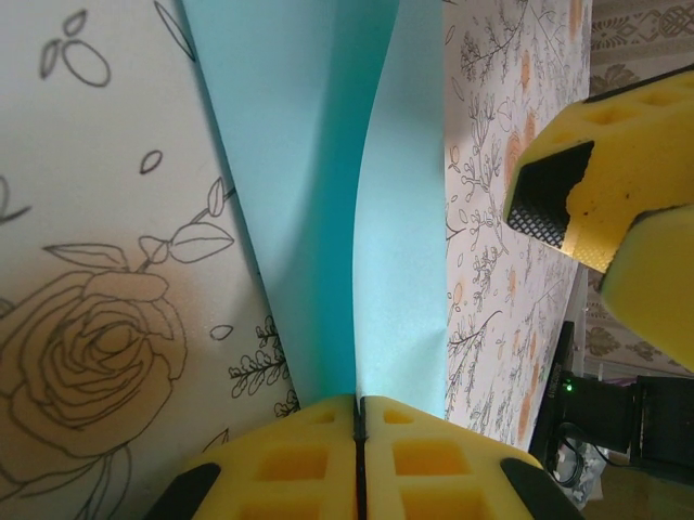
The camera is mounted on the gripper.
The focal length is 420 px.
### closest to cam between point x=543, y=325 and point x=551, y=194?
point x=551, y=194

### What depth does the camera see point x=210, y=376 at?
approximately 72 mm

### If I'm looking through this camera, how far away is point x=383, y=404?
approximately 83 mm

